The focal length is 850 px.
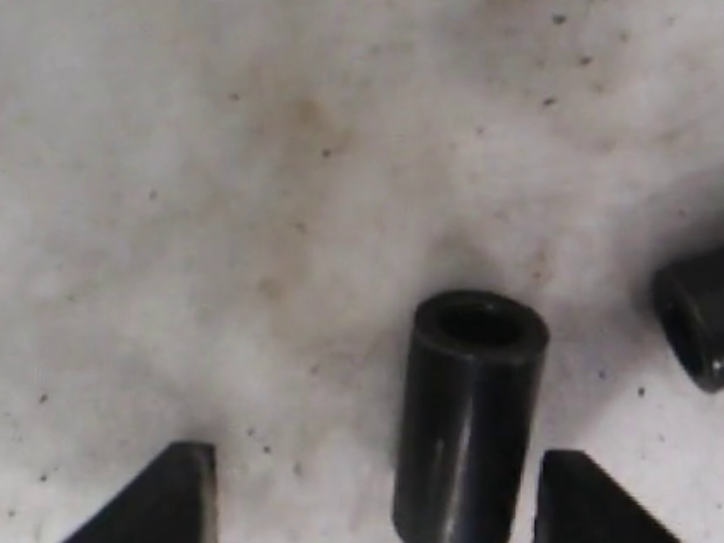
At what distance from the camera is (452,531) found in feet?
0.38

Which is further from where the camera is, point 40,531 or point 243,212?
point 40,531

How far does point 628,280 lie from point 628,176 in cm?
1.6

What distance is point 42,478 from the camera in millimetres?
124

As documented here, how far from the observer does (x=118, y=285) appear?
0.11 meters

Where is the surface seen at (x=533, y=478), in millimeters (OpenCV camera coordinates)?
(27, 33, 136)

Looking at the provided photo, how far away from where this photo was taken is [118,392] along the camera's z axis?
0.389ft

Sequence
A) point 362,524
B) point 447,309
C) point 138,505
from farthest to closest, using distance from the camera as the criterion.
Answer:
point 362,524
point 447,309
point 138,505

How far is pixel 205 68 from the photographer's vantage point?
9.9 centimetres

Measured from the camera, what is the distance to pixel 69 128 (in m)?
0.10

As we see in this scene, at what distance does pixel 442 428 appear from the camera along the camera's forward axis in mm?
111

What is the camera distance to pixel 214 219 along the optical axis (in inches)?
4.25

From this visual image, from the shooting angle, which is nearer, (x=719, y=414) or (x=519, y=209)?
(x=519, y=209)

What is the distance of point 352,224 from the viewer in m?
0.11

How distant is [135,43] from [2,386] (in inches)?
2.01

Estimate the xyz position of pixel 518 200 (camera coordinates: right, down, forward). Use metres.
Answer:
(0.021, -0.009, 0.112)

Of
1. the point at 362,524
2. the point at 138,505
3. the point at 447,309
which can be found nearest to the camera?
the point at 138,505

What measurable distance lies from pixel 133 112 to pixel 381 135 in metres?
0.03

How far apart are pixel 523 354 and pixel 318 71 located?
43 mm

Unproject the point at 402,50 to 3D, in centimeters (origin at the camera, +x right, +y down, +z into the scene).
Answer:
(0.5, -2.6, 10.1)

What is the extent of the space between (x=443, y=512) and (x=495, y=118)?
0.174ft

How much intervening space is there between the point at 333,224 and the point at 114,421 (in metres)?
0.04
